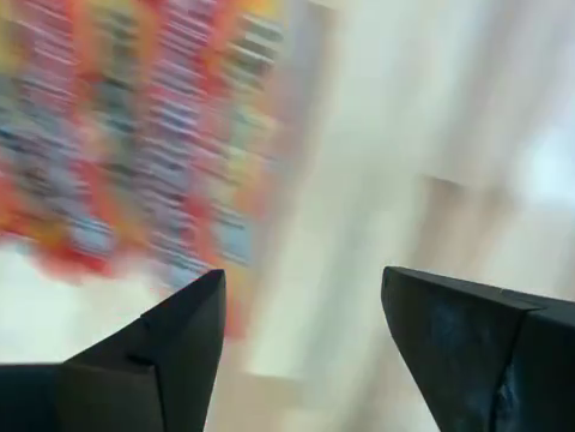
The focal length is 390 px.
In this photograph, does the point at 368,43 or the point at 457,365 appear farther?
the point at 368,43

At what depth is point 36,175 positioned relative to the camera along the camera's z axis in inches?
9.23

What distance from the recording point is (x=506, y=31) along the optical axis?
0.879 feet

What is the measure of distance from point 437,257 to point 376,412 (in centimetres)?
14.6

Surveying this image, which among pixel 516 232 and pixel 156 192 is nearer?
pixel 156 192

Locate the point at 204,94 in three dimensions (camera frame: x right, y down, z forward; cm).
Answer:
(-5.3, -7.6, 24.1)

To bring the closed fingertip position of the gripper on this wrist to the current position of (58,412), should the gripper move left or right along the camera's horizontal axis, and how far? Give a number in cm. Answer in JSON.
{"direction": "left", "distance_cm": 2.6}

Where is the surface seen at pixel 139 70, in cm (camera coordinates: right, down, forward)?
(-9.0, -8.8, 23.1)

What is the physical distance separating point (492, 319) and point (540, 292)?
321mm

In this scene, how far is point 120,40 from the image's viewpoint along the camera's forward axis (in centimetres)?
22.4

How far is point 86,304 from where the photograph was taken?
26.3 cm

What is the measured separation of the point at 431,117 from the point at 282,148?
0.352 feet

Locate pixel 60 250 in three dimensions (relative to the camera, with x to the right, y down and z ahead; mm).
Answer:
(-151, 23, 249)

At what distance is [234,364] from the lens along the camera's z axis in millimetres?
298

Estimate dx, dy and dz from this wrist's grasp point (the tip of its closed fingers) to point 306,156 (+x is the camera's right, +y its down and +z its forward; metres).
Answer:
(0.008, -0.060, 0.155)

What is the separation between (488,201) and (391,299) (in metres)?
0.239

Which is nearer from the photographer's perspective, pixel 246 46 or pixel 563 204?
pixel 246 46

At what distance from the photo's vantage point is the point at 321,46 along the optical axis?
0.812 feet

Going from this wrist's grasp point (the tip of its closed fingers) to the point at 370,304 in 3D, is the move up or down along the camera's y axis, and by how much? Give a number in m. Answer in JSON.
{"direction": "down", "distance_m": 0.049}

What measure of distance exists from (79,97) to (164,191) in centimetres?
7.5

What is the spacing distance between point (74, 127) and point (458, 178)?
0.264 m

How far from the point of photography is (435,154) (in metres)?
0.283

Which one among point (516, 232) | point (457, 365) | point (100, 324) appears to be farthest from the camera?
point (516, 232)

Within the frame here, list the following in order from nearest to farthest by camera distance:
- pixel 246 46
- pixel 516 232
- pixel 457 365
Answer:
pixel 457 365 < pixel 246 46 < pixel 516 232

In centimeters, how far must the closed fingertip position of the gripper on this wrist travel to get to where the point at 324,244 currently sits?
17.7

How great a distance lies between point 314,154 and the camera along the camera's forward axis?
0.266 metres

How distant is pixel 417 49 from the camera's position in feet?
0.853
